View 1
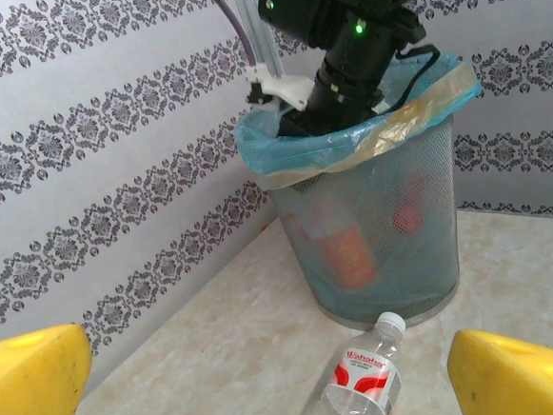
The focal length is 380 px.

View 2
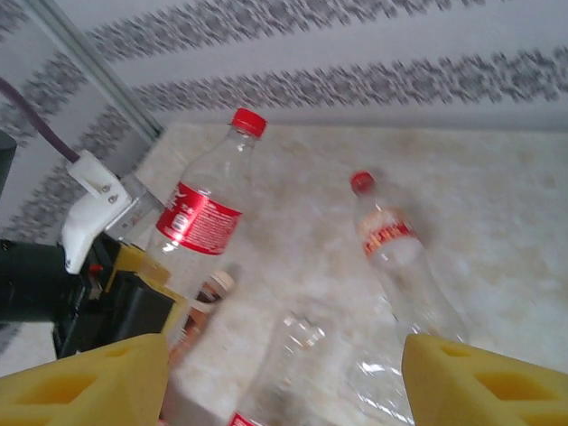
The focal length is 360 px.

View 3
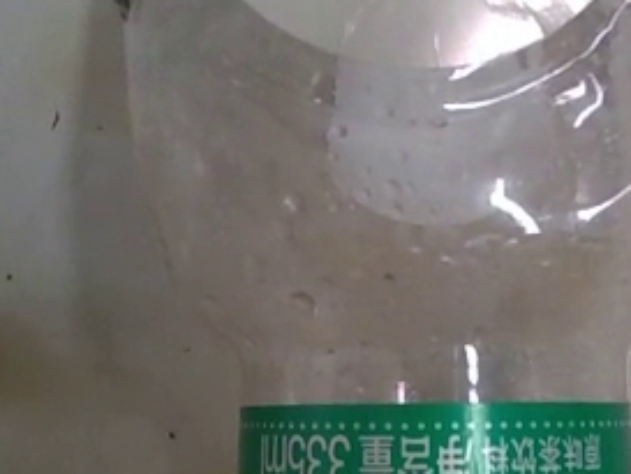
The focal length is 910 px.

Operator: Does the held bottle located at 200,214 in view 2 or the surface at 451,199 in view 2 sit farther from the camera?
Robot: the surface at 451,199 in view 2
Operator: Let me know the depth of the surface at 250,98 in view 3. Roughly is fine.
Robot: 83 millimeters
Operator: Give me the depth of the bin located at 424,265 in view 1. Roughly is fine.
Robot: 441 millimeters
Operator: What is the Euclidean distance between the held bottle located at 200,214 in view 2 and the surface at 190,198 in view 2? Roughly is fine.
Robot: 16 millimeters
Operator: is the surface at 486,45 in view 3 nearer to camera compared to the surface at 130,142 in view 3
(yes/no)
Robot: yes
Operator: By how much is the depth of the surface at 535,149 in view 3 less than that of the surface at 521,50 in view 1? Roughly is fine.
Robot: 456 millimeters
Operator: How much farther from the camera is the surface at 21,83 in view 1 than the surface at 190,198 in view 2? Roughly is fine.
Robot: 185 millimeters
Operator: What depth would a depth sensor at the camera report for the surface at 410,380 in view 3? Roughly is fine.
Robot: 78 millimeters
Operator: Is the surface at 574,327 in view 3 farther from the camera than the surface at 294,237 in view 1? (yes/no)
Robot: no
